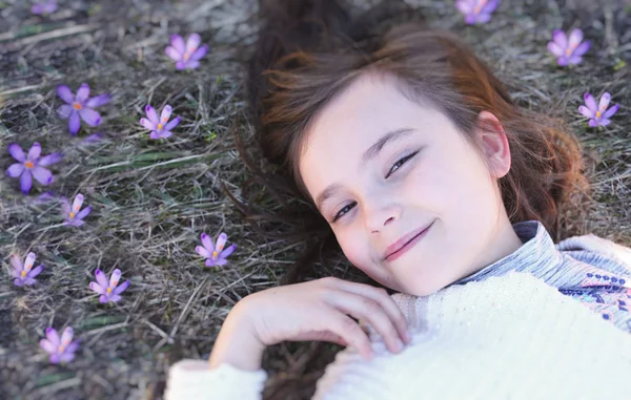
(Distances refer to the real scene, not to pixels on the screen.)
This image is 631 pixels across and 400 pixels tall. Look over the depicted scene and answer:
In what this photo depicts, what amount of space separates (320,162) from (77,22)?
4.17ft

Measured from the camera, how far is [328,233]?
2.14 m

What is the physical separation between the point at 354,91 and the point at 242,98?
0.62m

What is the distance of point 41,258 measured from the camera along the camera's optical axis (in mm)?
2025

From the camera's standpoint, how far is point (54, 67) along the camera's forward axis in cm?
237

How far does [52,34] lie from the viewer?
2.48 meters

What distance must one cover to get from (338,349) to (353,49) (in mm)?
993

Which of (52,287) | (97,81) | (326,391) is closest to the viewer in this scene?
(326,391)

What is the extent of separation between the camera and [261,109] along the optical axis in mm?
2219

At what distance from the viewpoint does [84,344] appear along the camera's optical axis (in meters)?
1.91

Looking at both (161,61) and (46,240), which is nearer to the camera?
(46,240)

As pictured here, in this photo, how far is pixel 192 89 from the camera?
2.34 m

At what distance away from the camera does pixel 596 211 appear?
2.25 meters

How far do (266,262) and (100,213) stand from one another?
505 millimetres

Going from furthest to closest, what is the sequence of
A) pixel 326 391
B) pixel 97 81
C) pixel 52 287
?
pixel 97 81, pixel 52 287, pixel 326 391

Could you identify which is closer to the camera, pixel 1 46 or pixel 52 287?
pixel 52 287

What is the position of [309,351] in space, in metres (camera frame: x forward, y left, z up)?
(1.97, 0.02, -0.41)

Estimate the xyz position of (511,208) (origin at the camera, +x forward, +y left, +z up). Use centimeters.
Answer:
(202, -55, -2)

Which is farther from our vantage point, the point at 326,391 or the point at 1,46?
the point at 1,46

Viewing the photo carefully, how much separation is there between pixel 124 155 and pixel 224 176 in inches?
12.1

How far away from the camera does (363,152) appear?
5.51 ft

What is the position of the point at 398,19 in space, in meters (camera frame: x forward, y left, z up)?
(2.61, -0.30, 0.65)

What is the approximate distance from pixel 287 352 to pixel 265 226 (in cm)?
41
